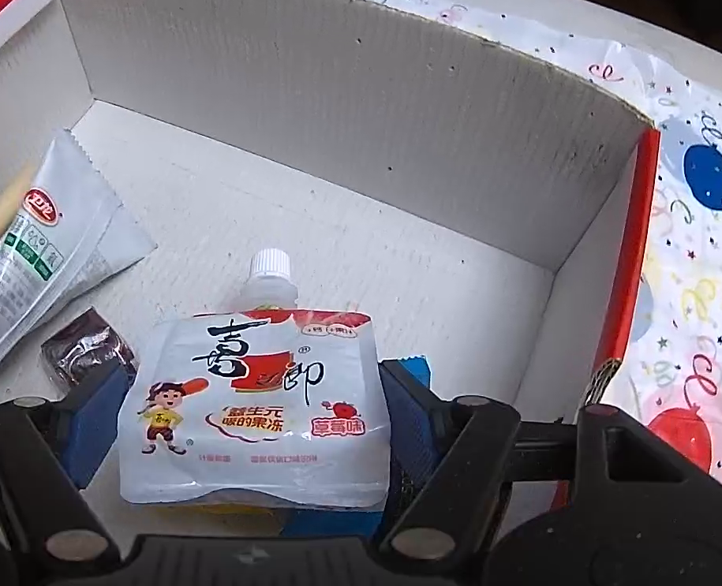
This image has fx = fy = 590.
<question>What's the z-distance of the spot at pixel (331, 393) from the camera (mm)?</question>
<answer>131 millimeters</answer>
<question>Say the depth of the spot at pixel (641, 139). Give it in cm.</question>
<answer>18.3 centimeters</answer>
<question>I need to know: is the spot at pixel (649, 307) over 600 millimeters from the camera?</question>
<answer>no</answer>
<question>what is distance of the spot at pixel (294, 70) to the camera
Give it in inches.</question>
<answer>9.1 inches</answer>
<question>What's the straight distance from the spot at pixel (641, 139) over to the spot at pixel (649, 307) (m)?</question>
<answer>0.114 meters</answer>
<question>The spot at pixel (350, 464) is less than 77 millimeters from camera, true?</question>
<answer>no</answer>
